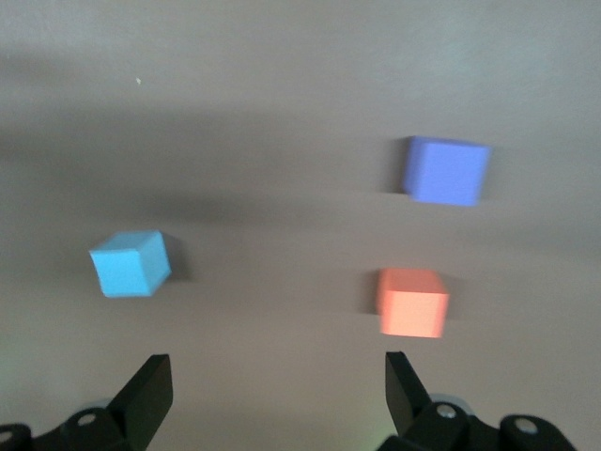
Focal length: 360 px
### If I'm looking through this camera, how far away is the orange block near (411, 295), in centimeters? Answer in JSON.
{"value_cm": 41.4}

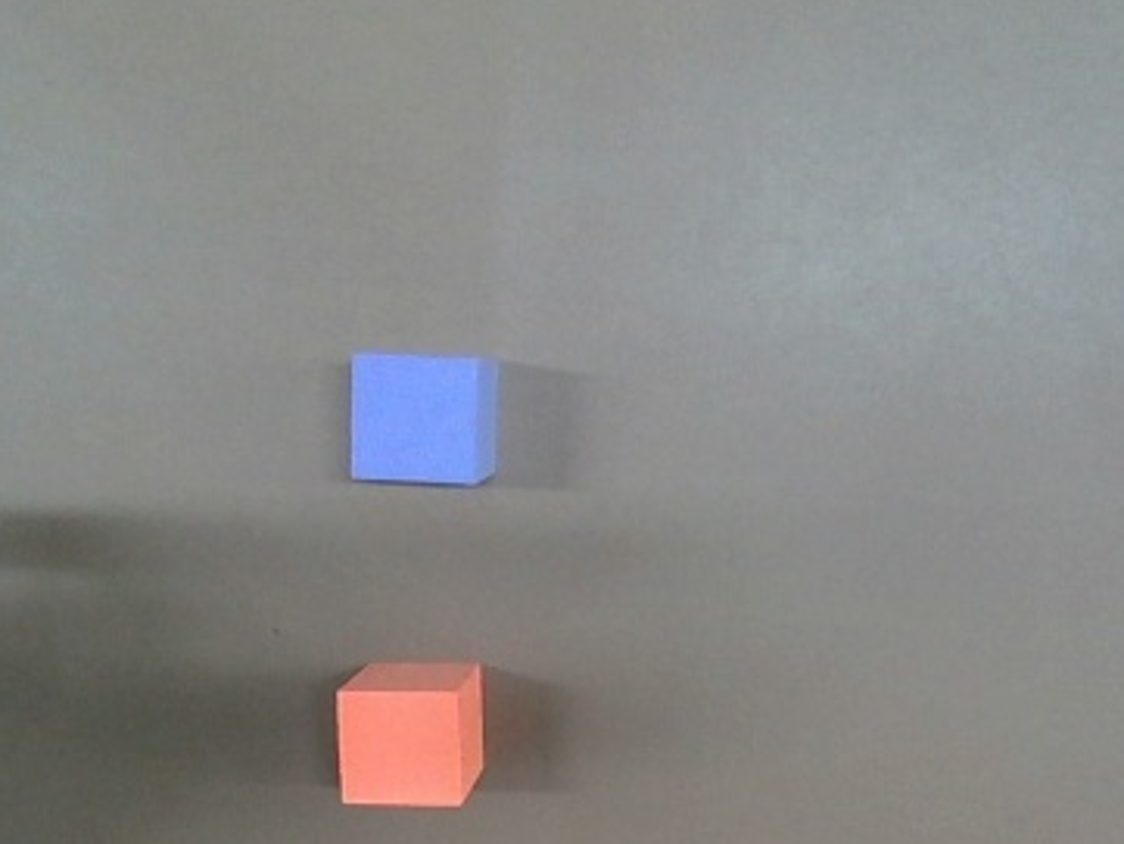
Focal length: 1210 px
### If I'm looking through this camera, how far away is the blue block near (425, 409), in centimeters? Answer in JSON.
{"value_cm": 58.0}

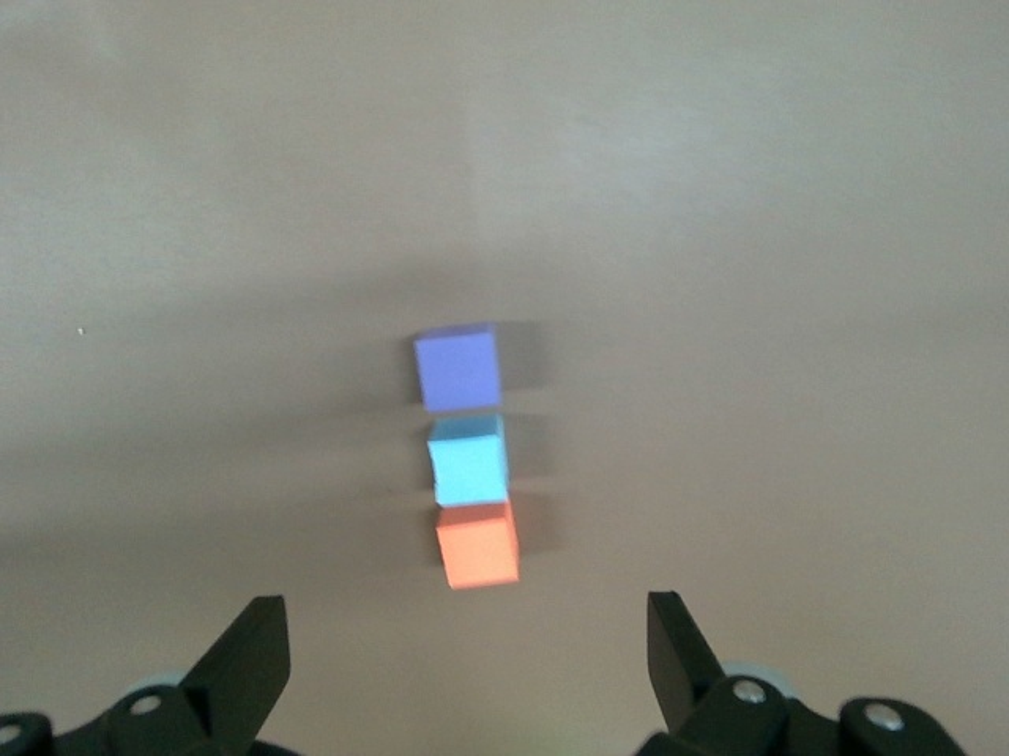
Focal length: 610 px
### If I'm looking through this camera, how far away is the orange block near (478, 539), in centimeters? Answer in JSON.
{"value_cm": 54.2}

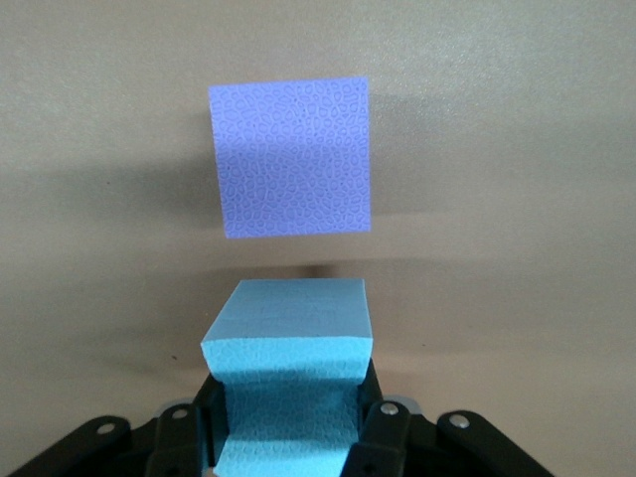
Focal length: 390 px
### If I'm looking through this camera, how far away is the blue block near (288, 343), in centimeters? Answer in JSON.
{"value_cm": 12.8}

